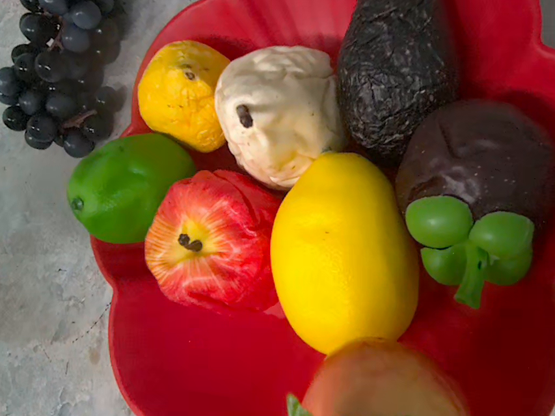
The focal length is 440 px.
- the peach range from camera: 0.104 m
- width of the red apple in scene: 0.061 m
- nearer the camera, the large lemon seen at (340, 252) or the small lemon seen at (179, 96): the large lemon
